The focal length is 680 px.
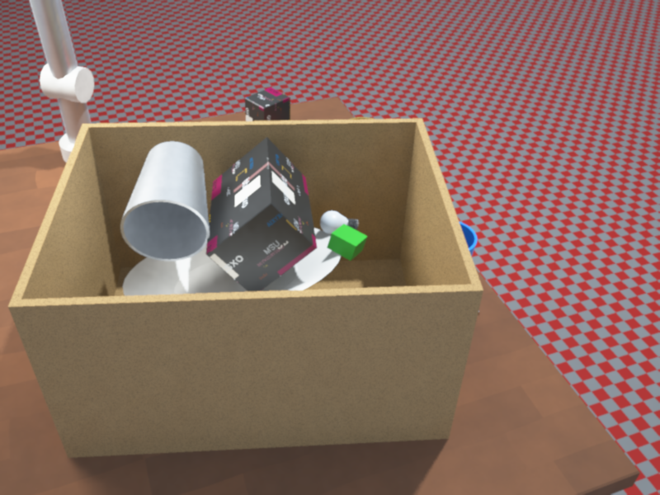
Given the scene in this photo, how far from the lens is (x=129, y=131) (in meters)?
0.790

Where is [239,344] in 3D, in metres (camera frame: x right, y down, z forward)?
(-0.081, 0.087, 0.609)

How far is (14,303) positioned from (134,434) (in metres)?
0.197

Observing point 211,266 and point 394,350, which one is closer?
point 394,350

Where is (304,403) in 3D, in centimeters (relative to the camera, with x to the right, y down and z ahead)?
(-2.5, 15.4, 67.1)

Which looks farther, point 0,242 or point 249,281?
point 0,242

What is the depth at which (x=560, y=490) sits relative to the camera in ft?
2.250

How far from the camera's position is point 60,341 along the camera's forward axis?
0.590 m

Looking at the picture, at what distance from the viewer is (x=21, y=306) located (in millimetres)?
560

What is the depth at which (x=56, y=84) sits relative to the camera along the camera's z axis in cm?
102.7

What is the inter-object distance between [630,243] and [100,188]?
1.999 meters

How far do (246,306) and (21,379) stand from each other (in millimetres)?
358

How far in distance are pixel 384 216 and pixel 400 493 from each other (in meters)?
0.362

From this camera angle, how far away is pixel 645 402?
181.6 centimetres

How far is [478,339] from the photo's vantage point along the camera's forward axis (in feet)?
2.758

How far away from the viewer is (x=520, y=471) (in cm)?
70.1

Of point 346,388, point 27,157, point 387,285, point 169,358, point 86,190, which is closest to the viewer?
point 169,358
